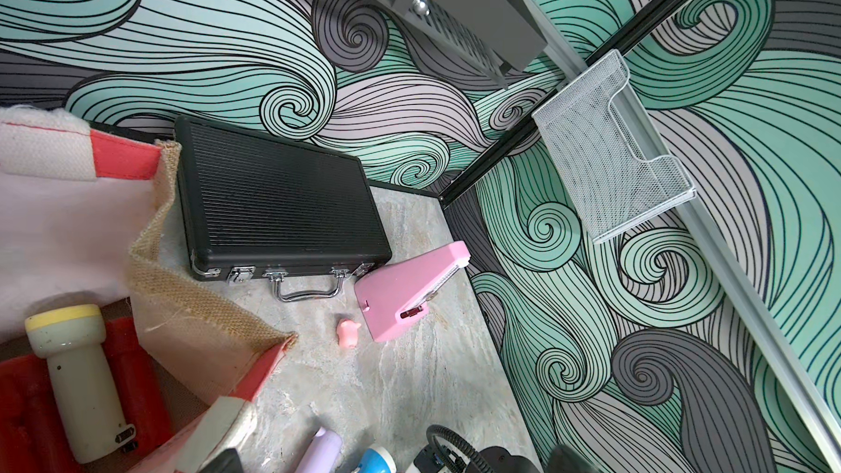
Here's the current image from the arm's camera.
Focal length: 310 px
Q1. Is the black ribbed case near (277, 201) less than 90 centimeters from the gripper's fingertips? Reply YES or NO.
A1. YES.

